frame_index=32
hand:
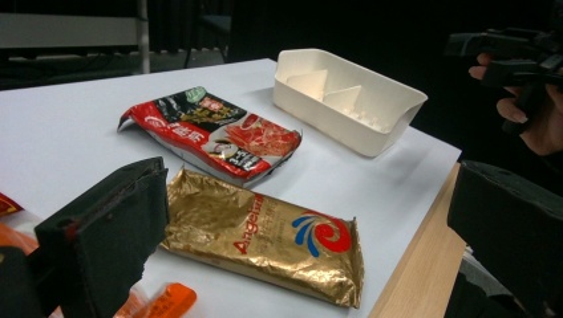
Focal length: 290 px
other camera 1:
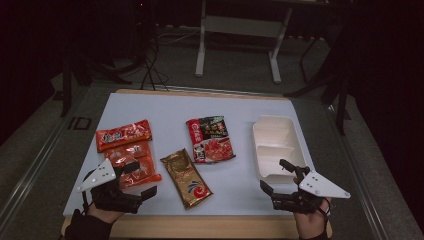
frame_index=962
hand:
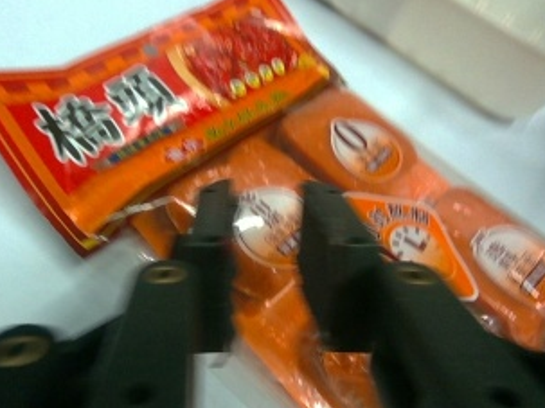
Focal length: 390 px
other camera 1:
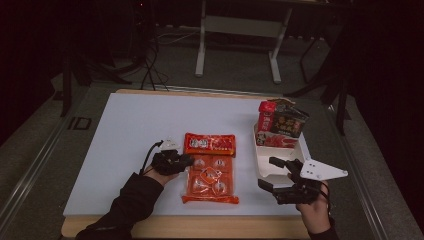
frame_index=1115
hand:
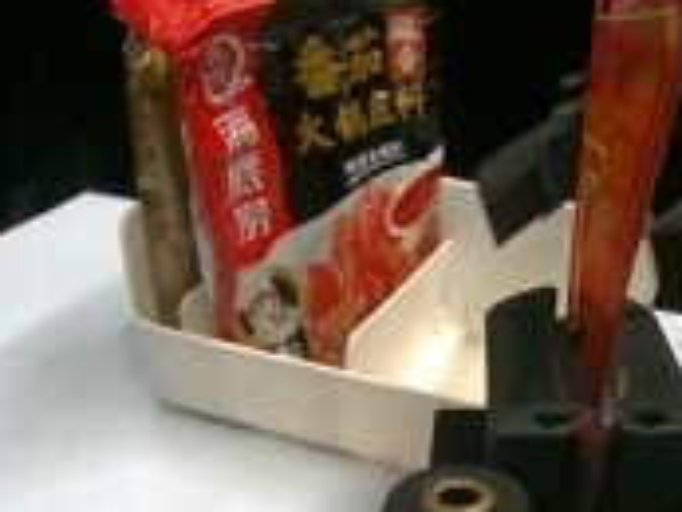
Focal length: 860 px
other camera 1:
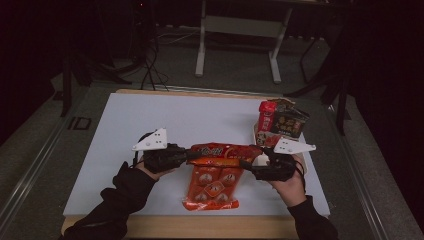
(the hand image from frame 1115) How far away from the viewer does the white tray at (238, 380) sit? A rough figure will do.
Depth: 39cm.

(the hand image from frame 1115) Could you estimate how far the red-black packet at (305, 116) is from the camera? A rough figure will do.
Roughly 37cm from the viewpoint.

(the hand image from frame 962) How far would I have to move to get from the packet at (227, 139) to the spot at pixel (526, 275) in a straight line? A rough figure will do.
~13cm

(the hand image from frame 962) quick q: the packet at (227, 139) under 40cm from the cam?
yes

